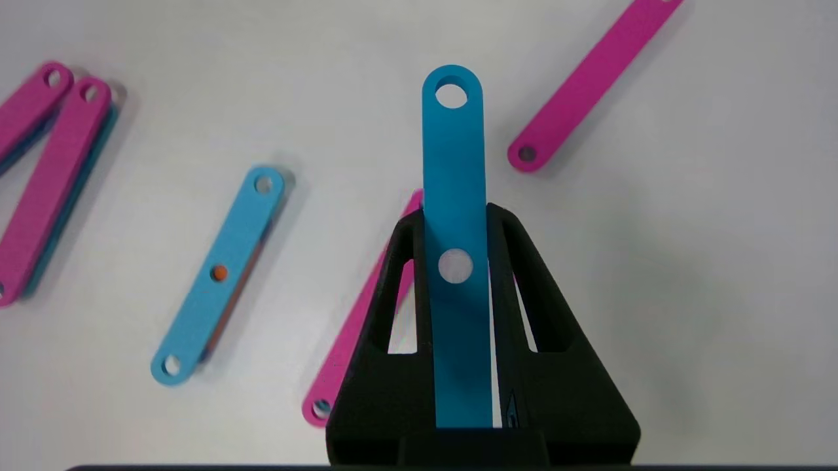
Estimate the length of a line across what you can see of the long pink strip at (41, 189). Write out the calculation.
Real size ≈ 2.2 cm
Edges: (28, 183), (65, 200)
Size in pixels = √((65 - 28)² + (200 - 183)²) = 41 px
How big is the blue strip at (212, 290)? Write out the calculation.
Real size ≈ 11.7 cm
Edges: (165, 384), (274, 170)
Size in pixels = √((274 - 165)² + (384 - 170)²) = 240 px
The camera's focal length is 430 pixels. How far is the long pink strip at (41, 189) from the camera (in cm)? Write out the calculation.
Depth = focal length × real size / size in pixels = 430 × 2.2 / 41 = 23.1 cm
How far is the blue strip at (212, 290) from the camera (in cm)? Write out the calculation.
Depth = focal length × real size / size in pixels = 430 × 11.7 / 240 = 21.0 cm
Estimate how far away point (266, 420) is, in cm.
21.5
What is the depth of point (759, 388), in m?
0.21
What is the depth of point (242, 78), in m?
0.23
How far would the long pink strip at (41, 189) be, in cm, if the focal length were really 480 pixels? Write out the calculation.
Depth = focal length × real size / size in pixels = 480 × 2.2 / 41 = 25.8 cm
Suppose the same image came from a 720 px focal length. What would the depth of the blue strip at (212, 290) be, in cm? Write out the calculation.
Depth = focal length × real size / size in pixels = 720 × 11.7 / 240 = 35.1 cm
